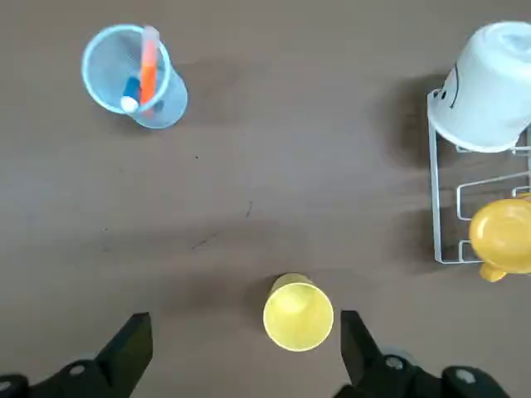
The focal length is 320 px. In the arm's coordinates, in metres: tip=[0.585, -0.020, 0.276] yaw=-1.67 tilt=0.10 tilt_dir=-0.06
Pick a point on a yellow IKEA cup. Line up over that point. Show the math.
Yellow IKEA cup: at (298, 313)
Going straight down, the gripper lands at: (261, 238)
Offset right in the image ≈ 0.044 m
Offset up in the image ≈ -0.090 m
Image right, in the arm's axes = (cos(yaw), sin(yaw)) = (cos(-1.67), sin(-1.67)) = (-0.099, -0.995)
Image up, in the arm's axes = (-sin(yaw), cos(yaw)) = (0.995, -0.099)
Move = offset right × image right + offset up × image up = 0.044 × (-0.099, -0.995) + (-0.090) × (0.995, -0.099) = (-0.094, -0.035) m
Goal = tip + move = (0.585, -0.020) + (-0.094, -0.035) = (0.491, -0.055) m
Distance to move = √((-0.094)² + (-0.035)²) = 0.100 m
Already lined up (within 0.02 m)? 0.100 ≥ 0.02, so no
